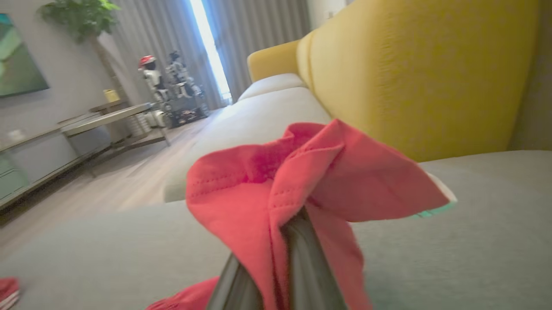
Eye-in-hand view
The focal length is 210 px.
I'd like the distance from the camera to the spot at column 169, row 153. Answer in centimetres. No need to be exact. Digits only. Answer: 201
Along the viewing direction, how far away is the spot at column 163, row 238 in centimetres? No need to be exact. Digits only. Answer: 30
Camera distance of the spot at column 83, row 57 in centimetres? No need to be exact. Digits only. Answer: 258
